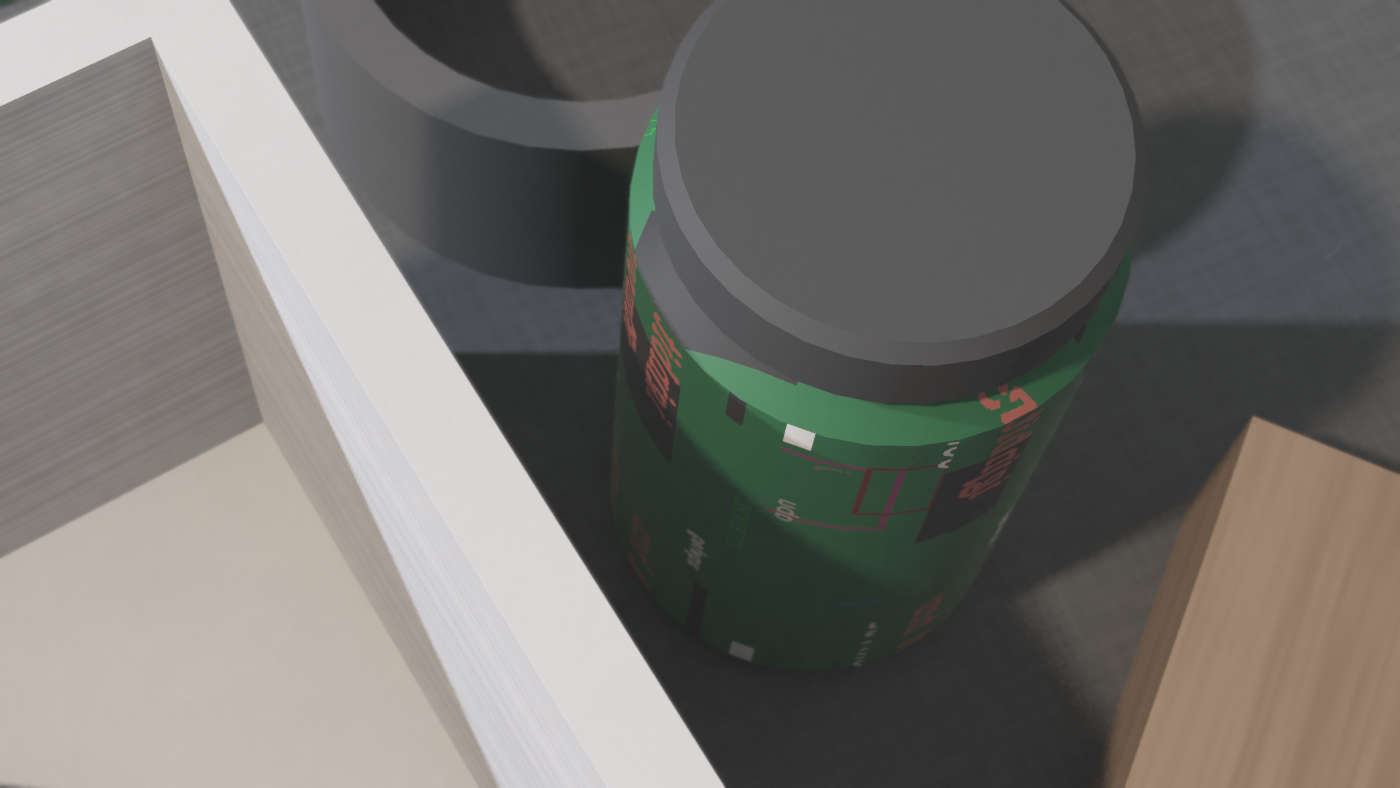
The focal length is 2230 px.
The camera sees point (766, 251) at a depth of 10.2 inches.
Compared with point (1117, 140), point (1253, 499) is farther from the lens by 2.8 inches.
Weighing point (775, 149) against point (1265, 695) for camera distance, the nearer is point (775, 149).
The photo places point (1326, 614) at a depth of 13.1 inches.
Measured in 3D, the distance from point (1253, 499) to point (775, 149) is 4.6 inches.
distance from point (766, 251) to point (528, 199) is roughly 4.3 inches
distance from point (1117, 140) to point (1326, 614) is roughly 4.0 inches
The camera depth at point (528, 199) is 14.2 inches.
